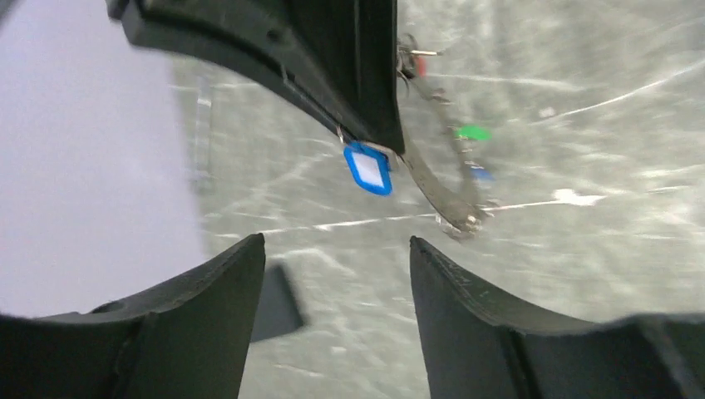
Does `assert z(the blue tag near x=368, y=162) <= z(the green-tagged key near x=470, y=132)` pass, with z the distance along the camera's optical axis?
yes

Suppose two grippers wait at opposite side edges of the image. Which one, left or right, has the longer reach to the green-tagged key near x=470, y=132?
left

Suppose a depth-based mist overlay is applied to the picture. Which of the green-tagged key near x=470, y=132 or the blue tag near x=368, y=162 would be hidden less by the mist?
the blue tag

